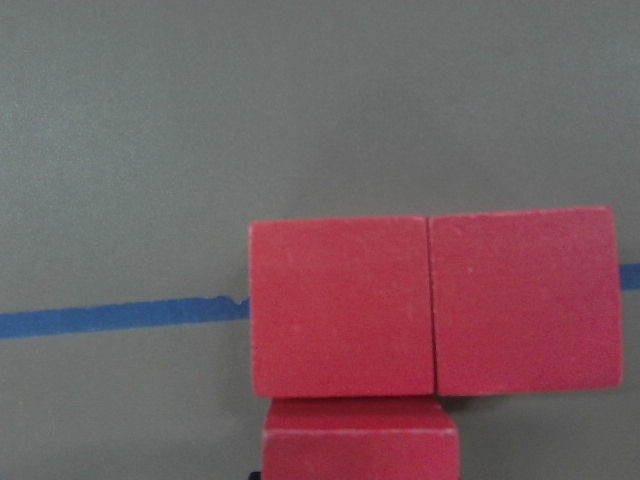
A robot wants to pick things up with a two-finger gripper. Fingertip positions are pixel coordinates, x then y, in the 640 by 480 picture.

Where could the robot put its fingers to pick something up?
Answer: [[411, 191], [418, 401]]

